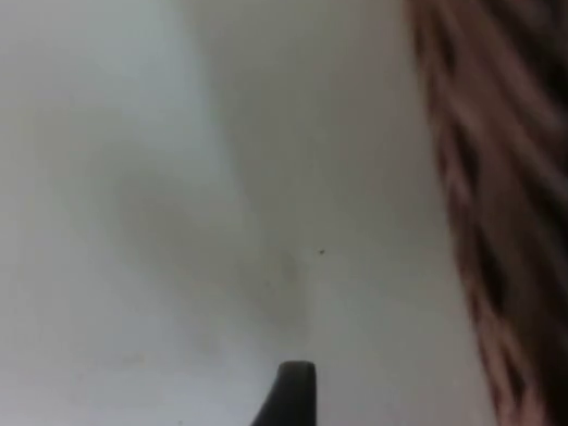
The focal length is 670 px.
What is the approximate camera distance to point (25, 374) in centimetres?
12.8

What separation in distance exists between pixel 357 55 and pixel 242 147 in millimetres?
31

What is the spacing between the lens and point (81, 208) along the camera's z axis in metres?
0.13

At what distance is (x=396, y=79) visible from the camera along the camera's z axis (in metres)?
0.14

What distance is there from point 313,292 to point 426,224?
0.03 metres

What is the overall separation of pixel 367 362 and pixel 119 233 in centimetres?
6.0

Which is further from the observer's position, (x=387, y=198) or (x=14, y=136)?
(x=387, y=198)

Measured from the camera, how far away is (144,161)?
0.13 m

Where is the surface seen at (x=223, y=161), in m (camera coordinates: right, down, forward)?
(-0.012, -0.010, 0.135)

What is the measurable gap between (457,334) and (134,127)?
0.09 meters

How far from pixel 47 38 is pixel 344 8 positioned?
0.06 meters

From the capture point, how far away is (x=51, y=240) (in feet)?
0.42

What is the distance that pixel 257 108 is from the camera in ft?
0.45

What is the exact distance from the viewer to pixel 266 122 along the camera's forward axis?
136mm

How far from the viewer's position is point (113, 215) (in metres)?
0.13

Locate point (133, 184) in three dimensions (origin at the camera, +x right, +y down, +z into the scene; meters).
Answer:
(-0.029, -0.006, 0.130)

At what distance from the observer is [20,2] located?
0.403 feet

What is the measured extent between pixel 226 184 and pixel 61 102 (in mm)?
34

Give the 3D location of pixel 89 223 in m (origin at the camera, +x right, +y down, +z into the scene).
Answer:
(-0.037, 0.002, 0.129)
